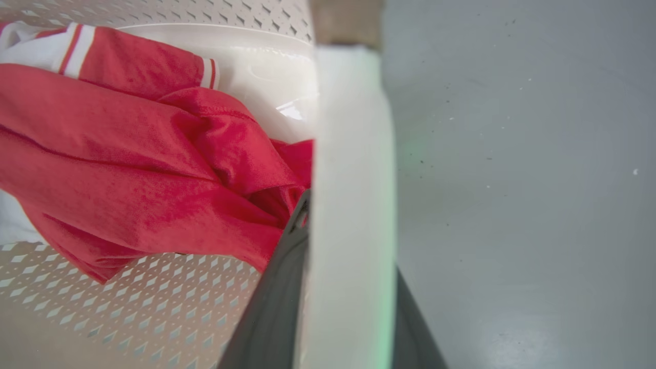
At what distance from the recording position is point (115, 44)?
154 millimetres

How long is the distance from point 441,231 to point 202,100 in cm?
20.1

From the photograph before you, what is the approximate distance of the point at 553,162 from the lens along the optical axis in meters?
0.166

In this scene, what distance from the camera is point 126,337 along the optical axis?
0.168m

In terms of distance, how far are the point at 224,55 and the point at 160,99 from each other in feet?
0.185

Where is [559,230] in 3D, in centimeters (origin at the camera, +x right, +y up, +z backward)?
(16.8, -3.4, -17.6)

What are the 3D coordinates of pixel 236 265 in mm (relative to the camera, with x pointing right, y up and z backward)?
(-81, -74, -227)

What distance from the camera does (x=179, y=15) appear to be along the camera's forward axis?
0.538ft

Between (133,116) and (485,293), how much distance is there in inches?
11.11

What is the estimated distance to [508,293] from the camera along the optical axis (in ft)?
0.636

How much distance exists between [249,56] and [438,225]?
19.4cm

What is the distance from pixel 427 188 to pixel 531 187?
0.070 metres

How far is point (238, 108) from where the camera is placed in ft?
0.602

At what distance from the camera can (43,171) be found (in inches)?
5.52

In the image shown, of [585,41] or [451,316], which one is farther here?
[451,316]

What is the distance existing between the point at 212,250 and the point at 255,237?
1.28 inches

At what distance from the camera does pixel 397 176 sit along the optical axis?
193 millimetres

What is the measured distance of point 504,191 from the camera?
0.178 meters

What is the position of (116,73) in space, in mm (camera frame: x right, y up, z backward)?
(-133, 69, -155)

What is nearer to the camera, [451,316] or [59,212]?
[59,212]
